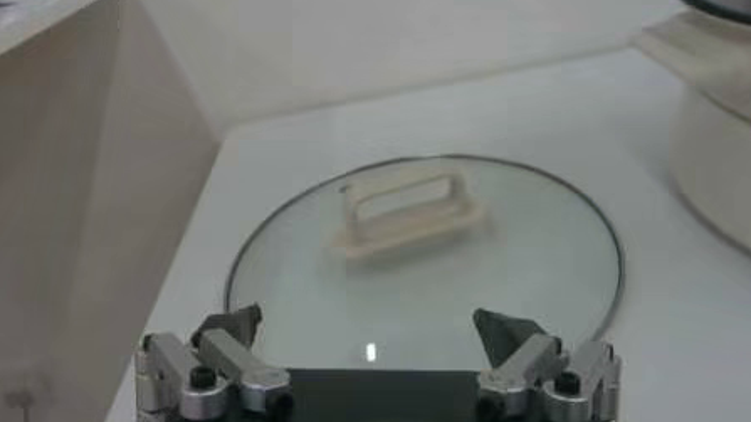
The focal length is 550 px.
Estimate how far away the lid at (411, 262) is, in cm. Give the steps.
Real span ≈ 28.3 cm
Edge pixels: (236, 262), (622, 262)
Apparent span = 622 - 236 = 386 px
Depth = focal length × real span / apparent span = 550 × 28.3 / 386 = 40.3 cm
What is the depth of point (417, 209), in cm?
39.7
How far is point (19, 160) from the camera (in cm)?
71.9
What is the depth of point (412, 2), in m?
0.629
